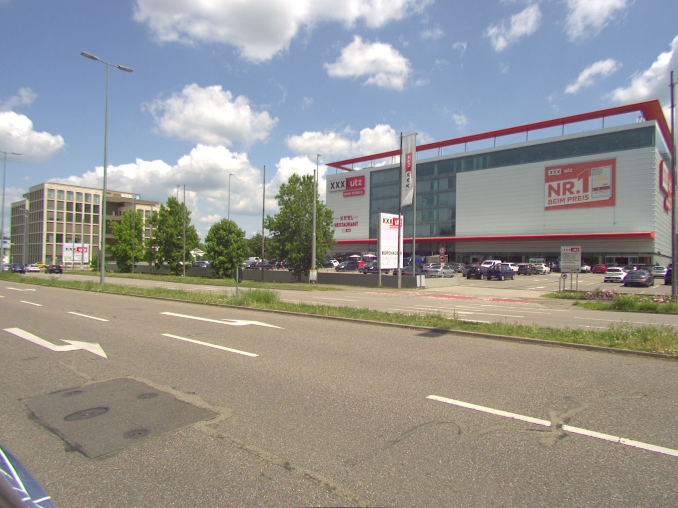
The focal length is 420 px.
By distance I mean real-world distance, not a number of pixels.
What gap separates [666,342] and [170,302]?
47.8 ft

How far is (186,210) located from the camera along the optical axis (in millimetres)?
57903

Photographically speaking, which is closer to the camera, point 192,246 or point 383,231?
point 383,231

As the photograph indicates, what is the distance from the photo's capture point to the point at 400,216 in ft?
102

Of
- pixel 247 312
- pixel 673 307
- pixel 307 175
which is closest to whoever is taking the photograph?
pixel 247 312

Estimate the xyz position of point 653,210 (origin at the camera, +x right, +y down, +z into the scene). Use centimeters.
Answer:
(5139, -695, 6872)

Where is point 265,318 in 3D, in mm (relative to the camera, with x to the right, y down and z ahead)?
(-1854, 1585, 10704)

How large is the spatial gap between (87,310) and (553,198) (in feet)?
269

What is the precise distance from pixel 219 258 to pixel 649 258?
68405mm

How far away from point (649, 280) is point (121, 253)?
67.5 metres

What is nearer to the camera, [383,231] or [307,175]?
[383,231]

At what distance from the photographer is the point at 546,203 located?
79.6m

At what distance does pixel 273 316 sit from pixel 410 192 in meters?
21.0

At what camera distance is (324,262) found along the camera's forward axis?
138ft

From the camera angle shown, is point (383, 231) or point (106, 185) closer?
point (106, 185)

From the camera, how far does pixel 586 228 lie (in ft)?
246

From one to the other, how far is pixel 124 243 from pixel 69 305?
57.5 meters

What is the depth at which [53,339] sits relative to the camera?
8220mm

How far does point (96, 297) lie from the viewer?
1880 centimetres

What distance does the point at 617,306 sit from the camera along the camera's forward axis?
1767cm

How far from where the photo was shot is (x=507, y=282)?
42682 mm

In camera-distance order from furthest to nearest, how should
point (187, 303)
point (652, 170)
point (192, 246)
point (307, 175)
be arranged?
point (652, 170)
point (192, 246)
point (307, 175)
point (187, 303)

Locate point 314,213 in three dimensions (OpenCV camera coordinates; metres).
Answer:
(-2.14, -3.35, 36.42)
